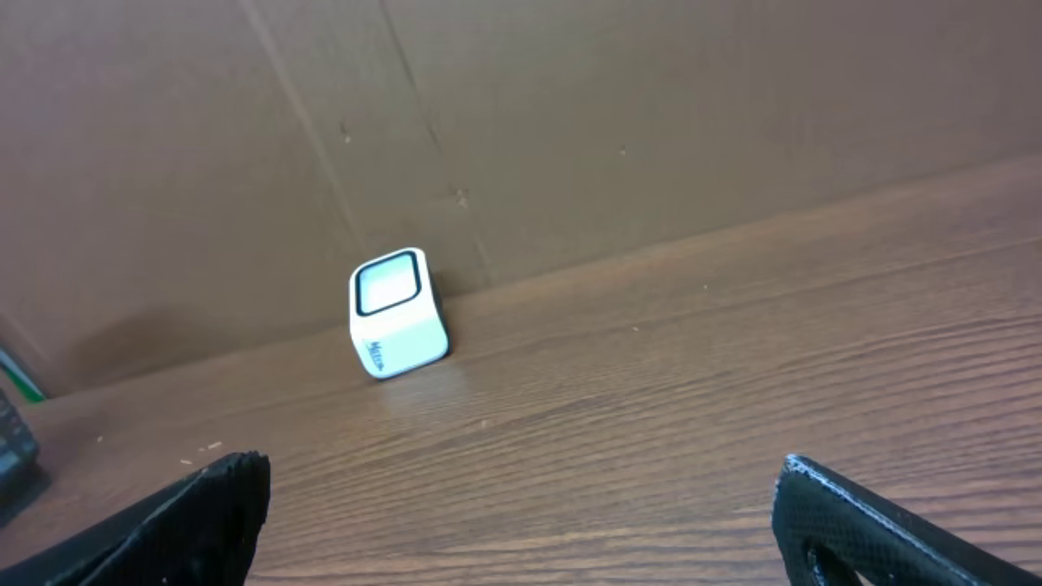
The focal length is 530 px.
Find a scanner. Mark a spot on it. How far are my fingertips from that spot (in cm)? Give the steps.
Where the fingertips would meet: pixel (515, 484), depth ≈ 9.5 cm
Scanner: pixel (396, 313), depth ≈ 52.7 cm
Ahead = object depth - fingertip depth = 52.7 - 9.5 = 43.2 cm
Right of the fingertips ≈ -11.9 cm
Down from the fingertips ≈ -1.2 cm
Total distance = sqrt(ahead^2 + right^2 + down^2) = sqrt(43.2^2 + (-11.9)^2 + (-1.2)^2) = 44.8 cm
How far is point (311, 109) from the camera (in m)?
0.600
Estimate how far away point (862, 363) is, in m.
0.351
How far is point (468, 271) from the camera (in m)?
0.672
